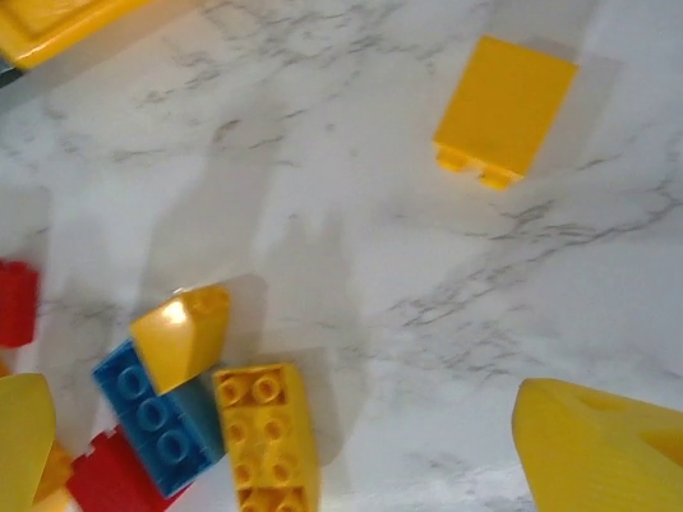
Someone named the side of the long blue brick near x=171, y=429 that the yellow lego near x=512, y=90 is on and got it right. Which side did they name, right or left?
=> Right
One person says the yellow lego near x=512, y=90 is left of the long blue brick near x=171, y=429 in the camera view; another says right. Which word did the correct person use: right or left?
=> Right
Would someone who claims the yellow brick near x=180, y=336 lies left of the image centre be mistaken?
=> No
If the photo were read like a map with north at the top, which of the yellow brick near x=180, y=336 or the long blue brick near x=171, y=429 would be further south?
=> The long blue brick
